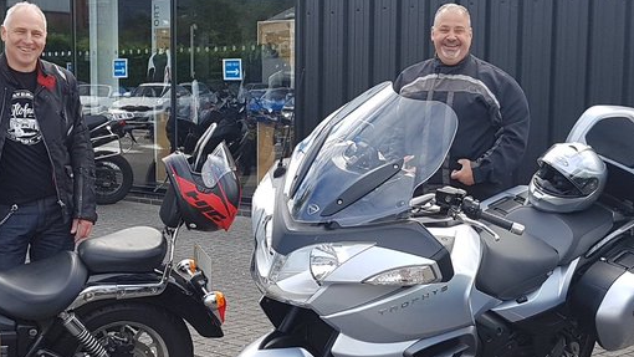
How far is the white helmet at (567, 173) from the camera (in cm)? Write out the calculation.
Endpoints: (530, 179), (607, 179)
Physical size ≈ 32.8 cm
Size in the image = 607 − 530 = 77 px
Focal length ≈ 1110 px
Depth = focal length × physical size / size in the image = 1110 × 32.8 / 77 = 472.8 cm
